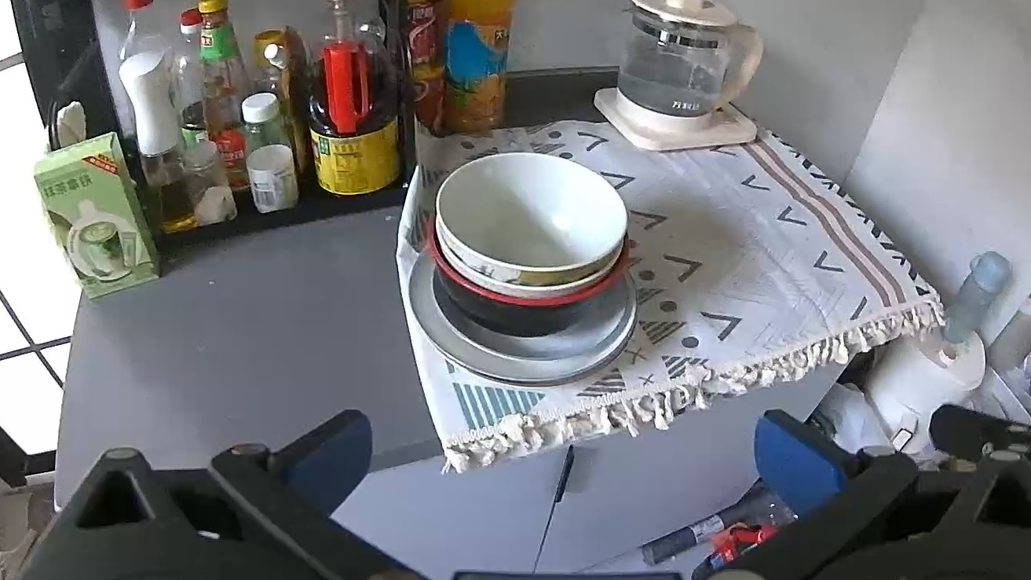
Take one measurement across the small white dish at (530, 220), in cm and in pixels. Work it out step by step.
Real size ~ 15.1 cm
Edges: (437, 218), (627, 218)
Size in pixels = 627 - 437 = 190 px
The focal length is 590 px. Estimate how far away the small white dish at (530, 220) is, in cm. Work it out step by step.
Distance from the camera = focal length * real size / size in pixels = 590 * 15.1 / 190 = 46.9 cm
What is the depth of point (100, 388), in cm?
41.1
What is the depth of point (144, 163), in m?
0.491
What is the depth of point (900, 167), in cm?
123.1
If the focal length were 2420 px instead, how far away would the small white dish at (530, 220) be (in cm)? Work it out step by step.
Distance from the camera = focal length * real size / size in pixels = 2420 * 15.1 / 190 = 192.3 cm
